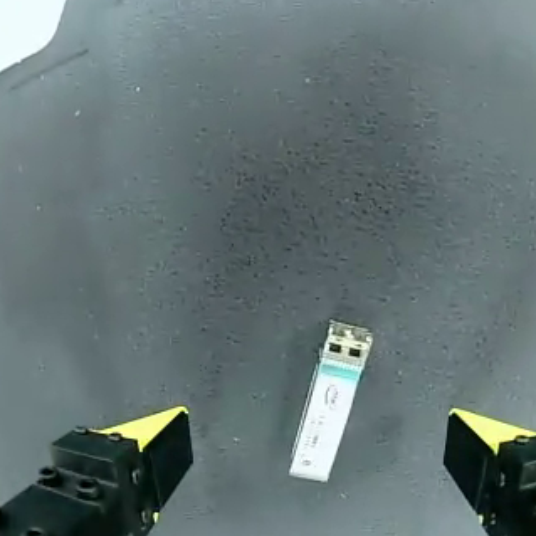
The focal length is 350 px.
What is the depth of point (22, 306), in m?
0.106
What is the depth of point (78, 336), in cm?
10.6
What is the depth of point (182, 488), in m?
0.109
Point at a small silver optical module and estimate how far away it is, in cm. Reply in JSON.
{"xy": [346, 345], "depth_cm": 10.2}
